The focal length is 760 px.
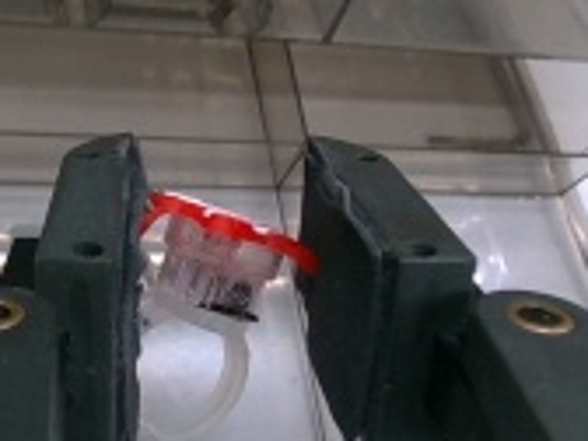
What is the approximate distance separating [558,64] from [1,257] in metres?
0.16

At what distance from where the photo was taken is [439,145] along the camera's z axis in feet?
0.63

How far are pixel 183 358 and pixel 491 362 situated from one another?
0.262 ft

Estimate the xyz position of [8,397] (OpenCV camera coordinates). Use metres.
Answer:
(-0.024, 0.015, 0.061)

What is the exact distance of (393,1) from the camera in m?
0.14

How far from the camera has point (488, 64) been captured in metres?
0.21

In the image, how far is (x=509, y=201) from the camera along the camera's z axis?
0.625 ft

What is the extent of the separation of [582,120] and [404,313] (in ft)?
0.49

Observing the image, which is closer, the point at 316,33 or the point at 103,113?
the point at 316,33

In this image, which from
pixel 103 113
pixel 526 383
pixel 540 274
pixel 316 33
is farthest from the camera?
pixel 540 274

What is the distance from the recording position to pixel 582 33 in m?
0.16

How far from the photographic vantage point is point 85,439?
0.267 ft

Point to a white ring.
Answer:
[208, 264]

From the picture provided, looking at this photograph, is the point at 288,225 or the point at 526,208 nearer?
the point at 288,225

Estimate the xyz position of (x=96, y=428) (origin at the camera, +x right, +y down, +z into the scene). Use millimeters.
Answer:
(-22, 23, 82)

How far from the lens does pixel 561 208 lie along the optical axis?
0.20m

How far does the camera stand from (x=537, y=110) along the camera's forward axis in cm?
20.6

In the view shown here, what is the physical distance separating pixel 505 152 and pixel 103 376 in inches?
5.58
